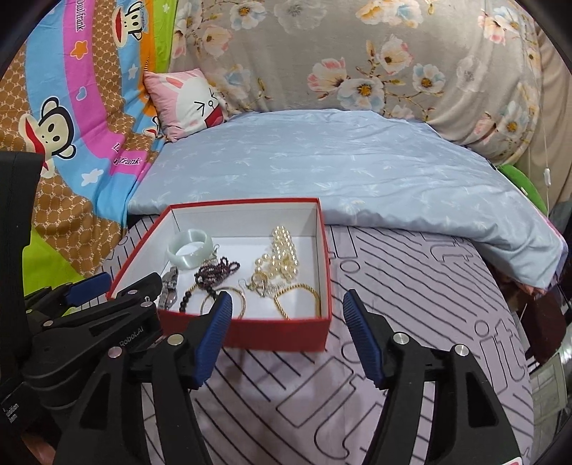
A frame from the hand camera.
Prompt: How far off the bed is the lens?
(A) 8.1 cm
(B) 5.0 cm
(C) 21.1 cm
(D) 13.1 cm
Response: (C)

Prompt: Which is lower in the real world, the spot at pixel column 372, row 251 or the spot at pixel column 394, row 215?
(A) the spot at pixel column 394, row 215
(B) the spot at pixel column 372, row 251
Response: (B)

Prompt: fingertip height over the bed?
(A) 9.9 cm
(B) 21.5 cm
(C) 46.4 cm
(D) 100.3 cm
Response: (A)

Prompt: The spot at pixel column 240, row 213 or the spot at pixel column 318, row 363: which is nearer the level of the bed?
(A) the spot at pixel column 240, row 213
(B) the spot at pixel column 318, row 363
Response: (B)

